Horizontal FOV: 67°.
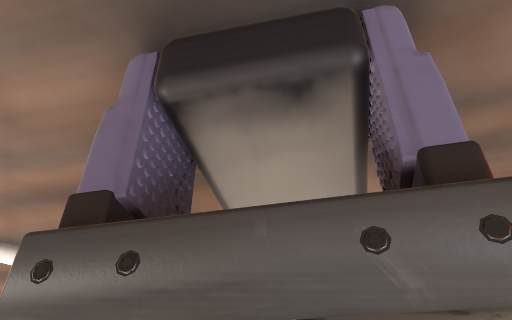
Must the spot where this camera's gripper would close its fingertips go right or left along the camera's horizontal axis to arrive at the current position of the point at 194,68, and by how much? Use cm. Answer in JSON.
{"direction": "left", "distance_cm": 2.1}

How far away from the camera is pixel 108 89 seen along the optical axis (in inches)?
5.49

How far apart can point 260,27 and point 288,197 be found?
66 mm

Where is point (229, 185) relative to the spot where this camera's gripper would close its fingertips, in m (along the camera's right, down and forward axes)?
(-0.014, 0.036, 0.012)

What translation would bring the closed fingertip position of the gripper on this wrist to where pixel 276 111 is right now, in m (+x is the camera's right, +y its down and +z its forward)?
(0.002, 0.013, -0.019)

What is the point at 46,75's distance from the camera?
0.440 ft

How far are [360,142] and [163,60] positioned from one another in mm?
64

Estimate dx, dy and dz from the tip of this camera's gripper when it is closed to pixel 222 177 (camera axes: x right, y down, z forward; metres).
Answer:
(-0.016, 0.033, 0.008)

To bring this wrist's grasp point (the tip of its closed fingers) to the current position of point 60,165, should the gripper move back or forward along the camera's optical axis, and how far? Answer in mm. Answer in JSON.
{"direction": "forward", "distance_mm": 49}

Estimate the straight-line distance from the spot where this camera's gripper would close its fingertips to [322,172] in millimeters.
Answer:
37

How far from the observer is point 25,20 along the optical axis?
0.117 meters

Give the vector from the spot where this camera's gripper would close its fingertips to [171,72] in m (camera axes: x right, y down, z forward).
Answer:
(-0.027, 0.003, -0.023)

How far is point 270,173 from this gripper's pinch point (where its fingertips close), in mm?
32

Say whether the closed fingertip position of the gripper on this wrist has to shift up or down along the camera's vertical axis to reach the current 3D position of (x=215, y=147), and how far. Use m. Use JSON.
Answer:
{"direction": "down", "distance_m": 0.023}

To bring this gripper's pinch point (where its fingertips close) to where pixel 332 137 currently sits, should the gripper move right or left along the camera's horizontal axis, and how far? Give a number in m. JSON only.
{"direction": "right", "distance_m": 0.019}

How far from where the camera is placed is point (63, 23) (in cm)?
11.7

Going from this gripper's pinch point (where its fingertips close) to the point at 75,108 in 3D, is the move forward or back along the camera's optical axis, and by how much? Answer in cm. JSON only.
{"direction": "forward", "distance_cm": 1.9}

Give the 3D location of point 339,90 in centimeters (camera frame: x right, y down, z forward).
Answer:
(2.2, -1.8, 10.3)

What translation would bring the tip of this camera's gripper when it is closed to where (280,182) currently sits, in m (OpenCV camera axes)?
(0.005, 0.035, 0.011)

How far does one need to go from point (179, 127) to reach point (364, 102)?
0.054 m
